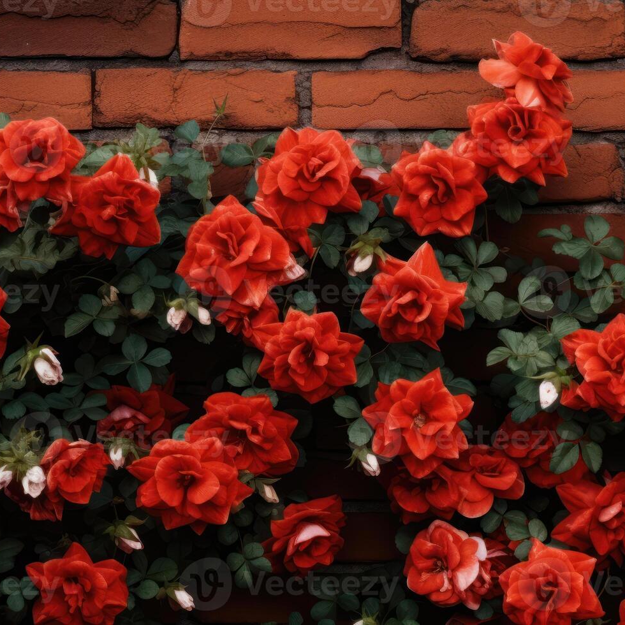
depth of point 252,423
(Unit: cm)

106.2

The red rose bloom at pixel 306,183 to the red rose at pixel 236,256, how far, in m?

0.090

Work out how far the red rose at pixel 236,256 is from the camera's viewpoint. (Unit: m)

1.033

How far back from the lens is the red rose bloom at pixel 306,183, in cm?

105.9

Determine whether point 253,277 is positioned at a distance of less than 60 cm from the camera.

Nope

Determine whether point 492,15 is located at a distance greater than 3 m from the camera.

Nope

